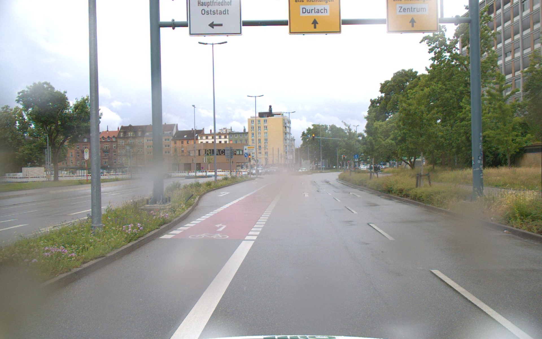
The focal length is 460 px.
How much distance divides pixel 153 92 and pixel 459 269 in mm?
11093

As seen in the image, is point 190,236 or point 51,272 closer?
point 51,272

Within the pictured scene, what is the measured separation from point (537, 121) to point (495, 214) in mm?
20261

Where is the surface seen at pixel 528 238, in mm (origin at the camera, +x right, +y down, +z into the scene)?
(5553, 1490, 9988)

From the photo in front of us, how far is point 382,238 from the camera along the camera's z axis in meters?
10.1

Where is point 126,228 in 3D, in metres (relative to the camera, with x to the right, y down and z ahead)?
(-3.20, 1.26, 9.80)

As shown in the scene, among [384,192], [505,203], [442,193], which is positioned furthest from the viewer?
[384,192]

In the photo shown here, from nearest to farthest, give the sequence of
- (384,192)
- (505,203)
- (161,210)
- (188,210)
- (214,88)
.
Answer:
(505,203) < (161,210) < (188,210) < (384,192) < (214,88)

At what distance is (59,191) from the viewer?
123 feet

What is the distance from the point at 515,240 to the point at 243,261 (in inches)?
235

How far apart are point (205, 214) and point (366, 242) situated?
730 centimetres

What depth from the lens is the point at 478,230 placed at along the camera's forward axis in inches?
448

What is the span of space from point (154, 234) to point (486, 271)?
6.62m

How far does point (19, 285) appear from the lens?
5.13 m

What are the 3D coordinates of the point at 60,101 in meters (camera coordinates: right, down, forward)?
(-24.22, -7.05, 51.48)

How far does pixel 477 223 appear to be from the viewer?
12.5 metres

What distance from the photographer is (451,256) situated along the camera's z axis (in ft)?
25.9

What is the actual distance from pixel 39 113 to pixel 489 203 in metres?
49.3

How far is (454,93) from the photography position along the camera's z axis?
139 feet

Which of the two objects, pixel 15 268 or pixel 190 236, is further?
pixel 190 236

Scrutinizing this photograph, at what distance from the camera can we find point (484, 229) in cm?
1172

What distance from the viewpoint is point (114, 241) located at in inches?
324

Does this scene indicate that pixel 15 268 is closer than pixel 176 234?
Yes
